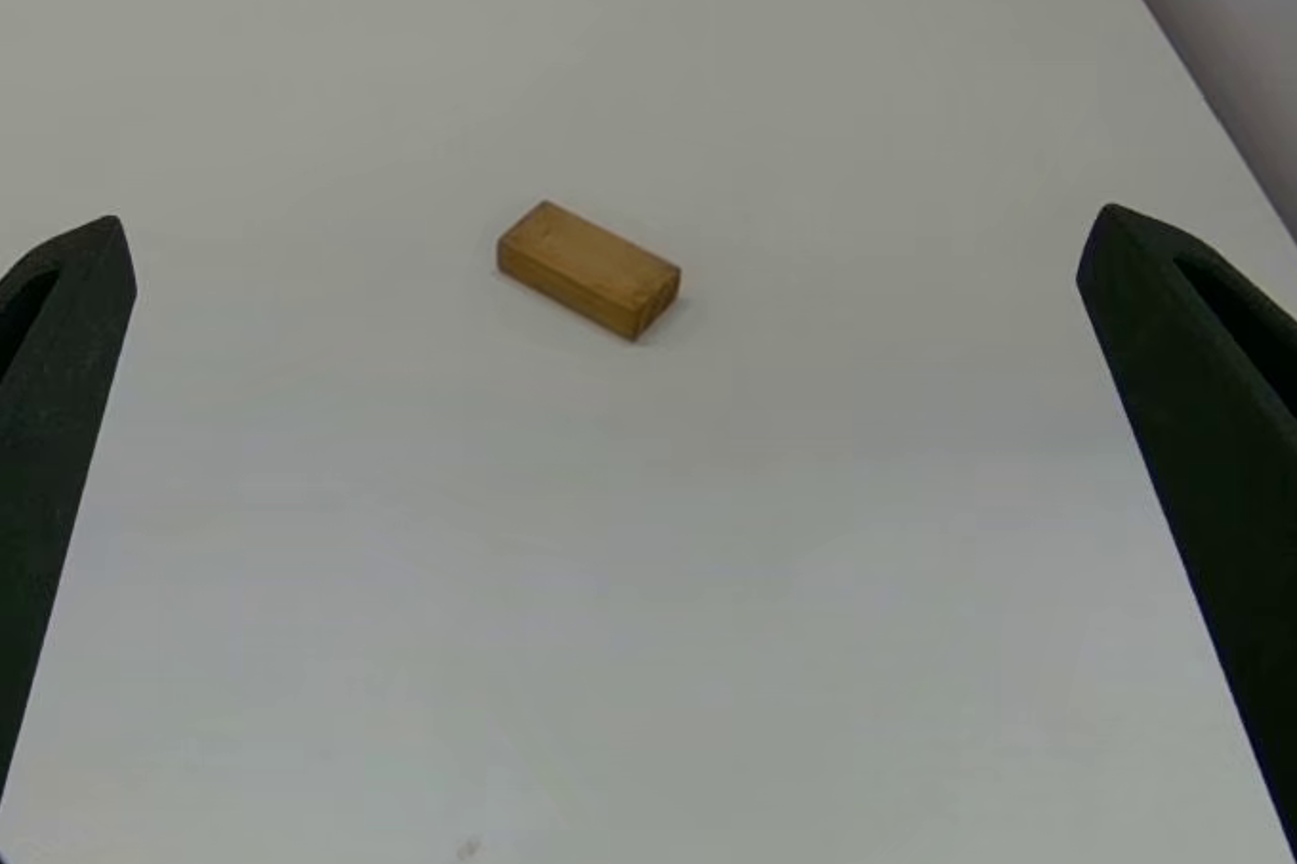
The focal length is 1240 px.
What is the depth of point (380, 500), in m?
0.376
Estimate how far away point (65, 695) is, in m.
0.328
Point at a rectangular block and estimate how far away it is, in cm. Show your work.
Pixel: (588, 269)
Edges: (508, 229), (666, 310)
Apparent span = √((666 − 508)² + (310 − 229)²) = 178 px
Actual span ≈ 6.3 cm
Distance = focal length × actual span / apparent span = 1240 × 6.3 / 178 = 43.9 cm
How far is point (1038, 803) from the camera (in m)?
0.306
